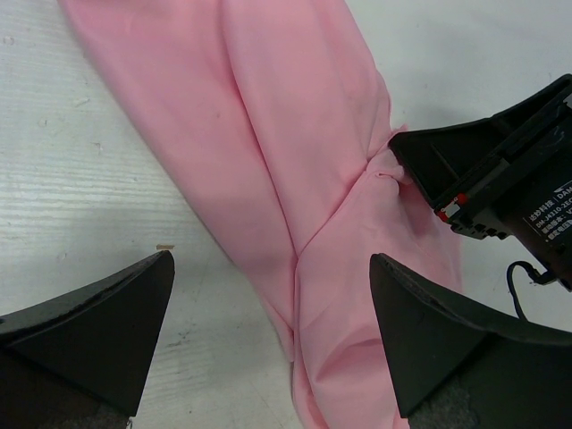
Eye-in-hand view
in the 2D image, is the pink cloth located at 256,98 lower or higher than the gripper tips Higher.
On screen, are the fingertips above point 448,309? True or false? True.
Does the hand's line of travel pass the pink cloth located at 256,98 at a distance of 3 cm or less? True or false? True.
